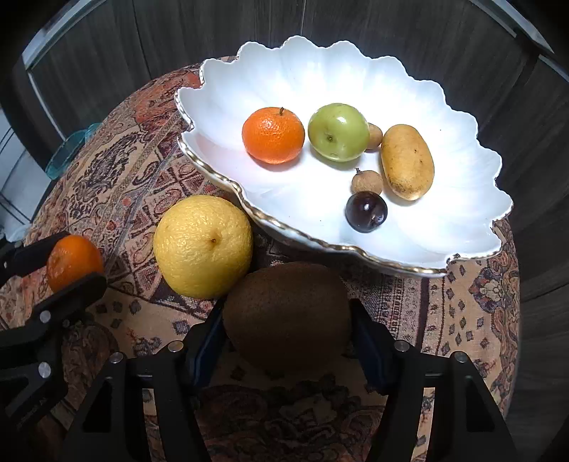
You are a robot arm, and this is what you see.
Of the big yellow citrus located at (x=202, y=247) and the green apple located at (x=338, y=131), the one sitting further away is the green apple.
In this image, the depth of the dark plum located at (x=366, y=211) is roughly 0.13 m.
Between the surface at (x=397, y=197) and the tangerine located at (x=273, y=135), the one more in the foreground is the tangerine located at (x=273, y=135).
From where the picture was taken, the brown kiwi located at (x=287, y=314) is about 0.08 m away.
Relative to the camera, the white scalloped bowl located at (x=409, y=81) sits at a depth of 0.17 m.
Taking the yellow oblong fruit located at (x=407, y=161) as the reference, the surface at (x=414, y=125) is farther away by 0.05 m.
